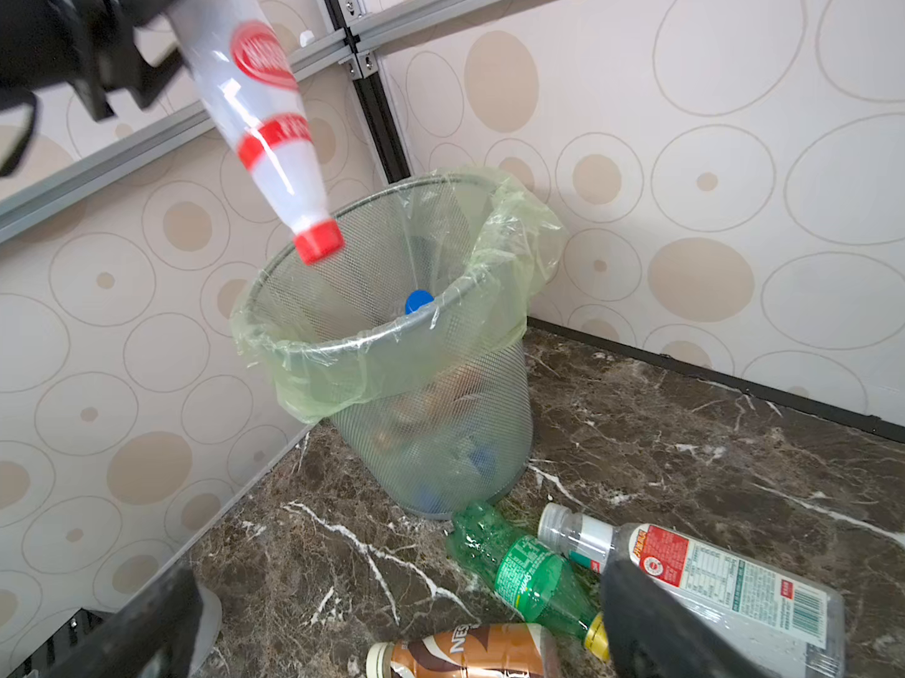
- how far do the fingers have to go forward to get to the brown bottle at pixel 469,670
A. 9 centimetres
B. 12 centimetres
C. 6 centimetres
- B
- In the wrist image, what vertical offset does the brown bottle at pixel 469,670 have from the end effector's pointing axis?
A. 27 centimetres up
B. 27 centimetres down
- B
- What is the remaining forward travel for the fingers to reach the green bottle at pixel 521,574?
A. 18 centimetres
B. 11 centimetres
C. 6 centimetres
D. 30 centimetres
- A
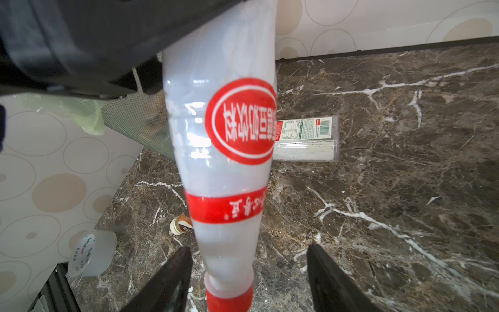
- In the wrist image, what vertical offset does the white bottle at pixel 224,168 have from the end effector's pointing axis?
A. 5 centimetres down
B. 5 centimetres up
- B
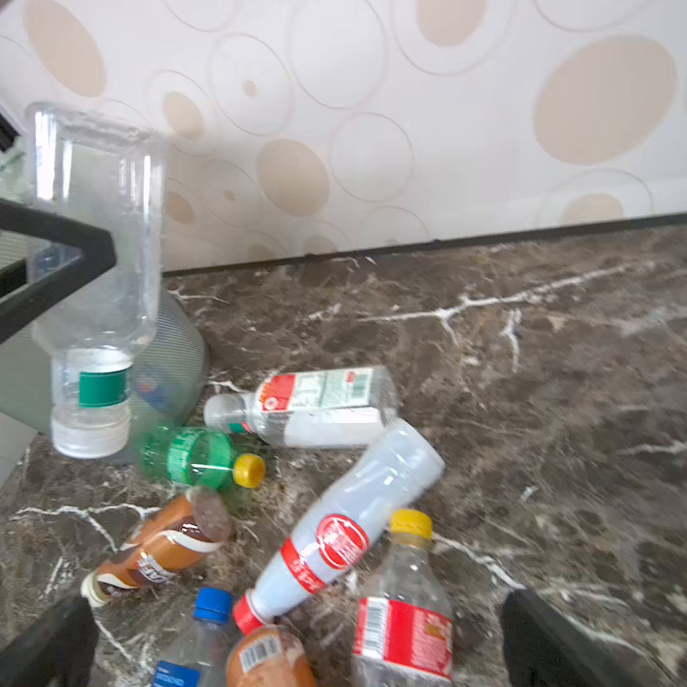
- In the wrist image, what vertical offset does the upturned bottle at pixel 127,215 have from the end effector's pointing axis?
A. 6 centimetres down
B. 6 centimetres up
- B
